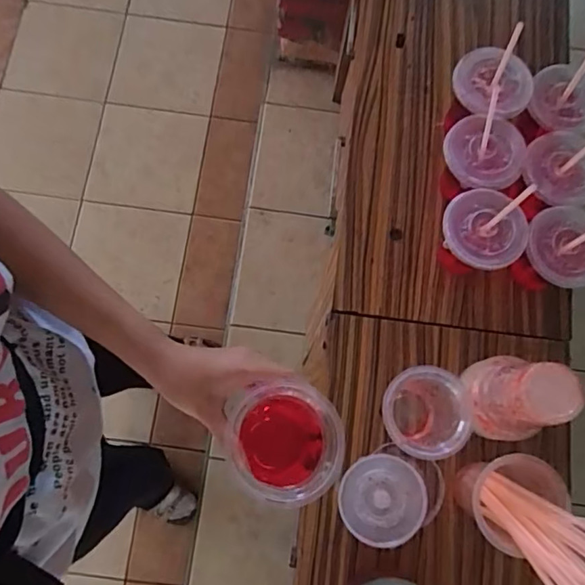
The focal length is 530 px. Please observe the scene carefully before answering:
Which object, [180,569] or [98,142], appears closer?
[180,569]

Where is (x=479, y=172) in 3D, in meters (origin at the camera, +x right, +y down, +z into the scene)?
(0.213, -0.137, 0.602)

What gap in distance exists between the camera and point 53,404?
1.311ft

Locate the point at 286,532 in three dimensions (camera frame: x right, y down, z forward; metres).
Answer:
(-0.014, 0.516, 1.132)

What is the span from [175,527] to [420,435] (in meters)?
0.863

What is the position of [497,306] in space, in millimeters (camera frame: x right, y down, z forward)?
(259, 18, 667)

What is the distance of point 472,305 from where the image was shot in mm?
662

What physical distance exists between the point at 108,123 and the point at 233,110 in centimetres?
35.1

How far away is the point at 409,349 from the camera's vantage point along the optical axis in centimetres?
65.2

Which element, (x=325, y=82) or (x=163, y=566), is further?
(x=325, y=82)

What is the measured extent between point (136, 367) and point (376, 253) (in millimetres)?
365

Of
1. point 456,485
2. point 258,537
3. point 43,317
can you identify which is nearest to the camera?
point 43,317

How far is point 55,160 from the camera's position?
140.3 cm

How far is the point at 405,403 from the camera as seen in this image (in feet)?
1.992

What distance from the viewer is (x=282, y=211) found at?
134.1 centimetres

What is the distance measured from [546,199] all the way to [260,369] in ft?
1.349

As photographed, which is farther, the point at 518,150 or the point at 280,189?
the point at 280,189

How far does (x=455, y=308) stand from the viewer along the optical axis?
660 millimetres

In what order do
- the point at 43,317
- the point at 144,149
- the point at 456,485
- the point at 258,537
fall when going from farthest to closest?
the point at 144,149 > the point at 258,537 > the point at 456,485 > the point at 43,317

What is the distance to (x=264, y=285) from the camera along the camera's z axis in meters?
1.321

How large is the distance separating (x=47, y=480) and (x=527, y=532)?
417mm

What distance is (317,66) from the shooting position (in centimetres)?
142.3

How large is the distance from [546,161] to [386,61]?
0.285 m
